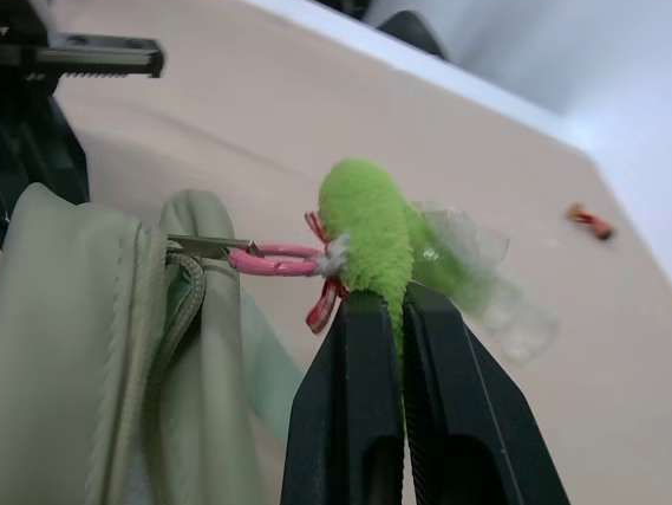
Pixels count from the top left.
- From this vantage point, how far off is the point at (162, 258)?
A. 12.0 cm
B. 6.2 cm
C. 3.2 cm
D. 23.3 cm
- A
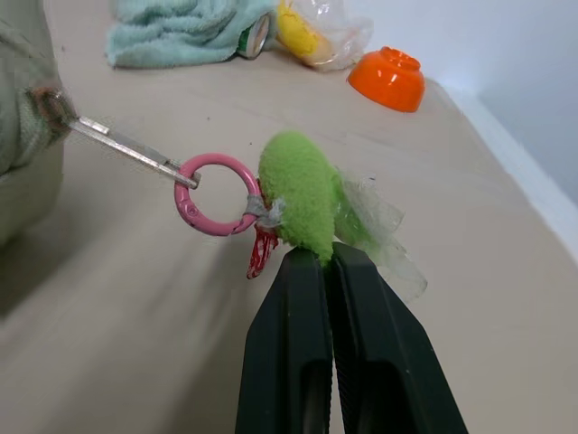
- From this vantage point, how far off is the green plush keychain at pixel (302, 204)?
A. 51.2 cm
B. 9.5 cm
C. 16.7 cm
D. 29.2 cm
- B
